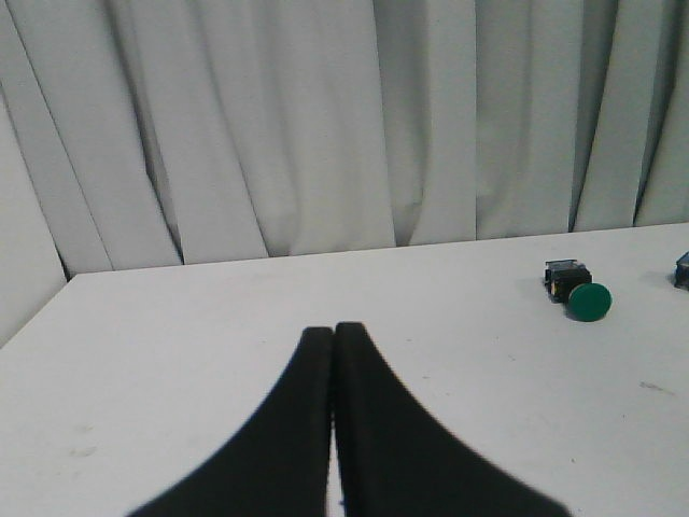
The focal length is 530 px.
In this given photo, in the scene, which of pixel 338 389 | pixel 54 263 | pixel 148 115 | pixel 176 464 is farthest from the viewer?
pixel 54 263

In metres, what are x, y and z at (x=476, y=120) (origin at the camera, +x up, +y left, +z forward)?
(0.135, -0.154, 0.622)

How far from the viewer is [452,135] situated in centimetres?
61.7

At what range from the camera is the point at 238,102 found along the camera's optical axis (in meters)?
0.616

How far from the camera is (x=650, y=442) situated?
364 mm

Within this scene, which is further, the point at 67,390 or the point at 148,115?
the point at 148,115

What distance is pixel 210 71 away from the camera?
0.603m

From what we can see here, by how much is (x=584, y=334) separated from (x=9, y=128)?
0.664 metres

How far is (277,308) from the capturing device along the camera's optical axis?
57.7 cm

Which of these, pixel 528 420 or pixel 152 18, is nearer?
pixel 528 420

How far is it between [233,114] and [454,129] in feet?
0.853

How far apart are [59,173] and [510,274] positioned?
55.1 cm

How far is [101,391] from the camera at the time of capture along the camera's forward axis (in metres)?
0.474

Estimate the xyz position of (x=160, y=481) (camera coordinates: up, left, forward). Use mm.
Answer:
(-173, 129, 372)

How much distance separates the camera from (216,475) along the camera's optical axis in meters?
0.064

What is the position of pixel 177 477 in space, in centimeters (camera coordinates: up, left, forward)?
(-17.0, 11.8, 37.4)

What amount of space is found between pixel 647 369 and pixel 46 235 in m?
0.685

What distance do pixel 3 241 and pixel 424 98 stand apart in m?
0.502

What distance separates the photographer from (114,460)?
39.5cm

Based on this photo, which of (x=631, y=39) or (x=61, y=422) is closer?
(x=61, y=422)

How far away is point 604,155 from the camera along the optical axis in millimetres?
630

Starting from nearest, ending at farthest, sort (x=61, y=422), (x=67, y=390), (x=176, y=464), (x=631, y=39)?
(x=176, y=464) < (x=61, y=422) < (x=67, y=390) < (x=631, y=39)

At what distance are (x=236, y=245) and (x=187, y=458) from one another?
0.340 meters
